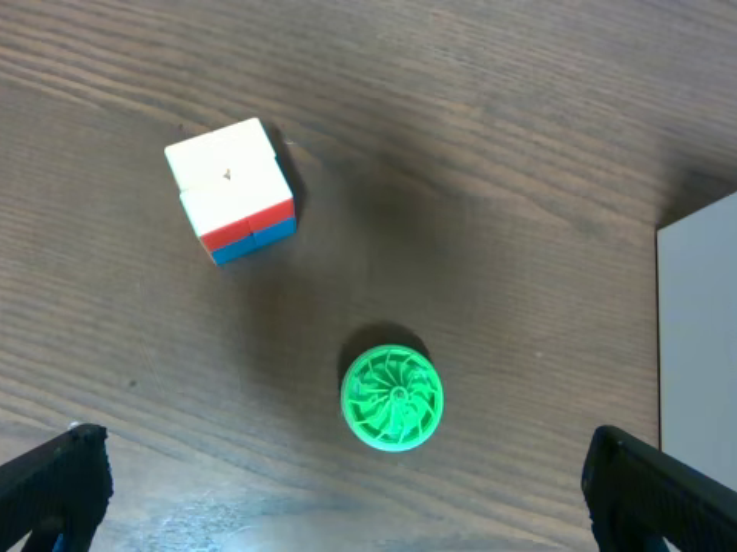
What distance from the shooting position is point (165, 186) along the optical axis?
28.4cm

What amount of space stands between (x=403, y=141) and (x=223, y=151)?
0.401 ft

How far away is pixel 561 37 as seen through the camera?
0.356 metres

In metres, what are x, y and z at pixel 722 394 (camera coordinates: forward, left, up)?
(0.257, -0.176, -0.059)

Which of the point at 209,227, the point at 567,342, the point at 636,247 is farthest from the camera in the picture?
the point at 636,247

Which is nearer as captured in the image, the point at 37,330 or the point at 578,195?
the point at 37,330

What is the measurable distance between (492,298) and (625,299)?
8.4cm

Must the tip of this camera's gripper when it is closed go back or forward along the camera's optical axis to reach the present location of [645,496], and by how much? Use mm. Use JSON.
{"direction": "back", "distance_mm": 21}

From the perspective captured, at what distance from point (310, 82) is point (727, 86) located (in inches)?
11.64

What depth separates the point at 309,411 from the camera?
0.865 ft

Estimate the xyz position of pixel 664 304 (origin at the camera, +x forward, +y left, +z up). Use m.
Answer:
(0.306, -0.176, -0.017)

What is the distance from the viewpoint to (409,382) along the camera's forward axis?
248 millimetres

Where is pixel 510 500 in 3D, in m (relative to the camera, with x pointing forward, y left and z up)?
(0.268, -0.075, -0.119)

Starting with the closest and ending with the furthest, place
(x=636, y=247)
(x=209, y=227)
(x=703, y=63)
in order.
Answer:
(x=209, y=227), (x=636, y=247), (x=703, y=63)

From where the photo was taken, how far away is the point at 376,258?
11.50 inches

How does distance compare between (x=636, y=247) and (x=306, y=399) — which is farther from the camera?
(x=636, y=247)

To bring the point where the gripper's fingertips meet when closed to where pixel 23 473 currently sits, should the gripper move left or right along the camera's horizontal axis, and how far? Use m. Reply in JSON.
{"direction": "left", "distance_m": 0.047}

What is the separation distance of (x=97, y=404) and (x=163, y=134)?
159 mm

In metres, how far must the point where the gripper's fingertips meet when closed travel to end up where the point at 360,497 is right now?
0.180

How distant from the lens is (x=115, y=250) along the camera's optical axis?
0.270m

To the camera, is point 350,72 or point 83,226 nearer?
point 83,226

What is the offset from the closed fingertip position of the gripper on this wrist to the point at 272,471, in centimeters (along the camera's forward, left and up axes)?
(15.8, 4.3, -6.7)

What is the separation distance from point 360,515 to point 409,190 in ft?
0.607

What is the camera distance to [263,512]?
0.810ft

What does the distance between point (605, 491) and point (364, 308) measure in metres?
0.203

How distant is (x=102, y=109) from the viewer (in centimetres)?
29.0

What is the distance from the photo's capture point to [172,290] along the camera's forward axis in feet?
0.882
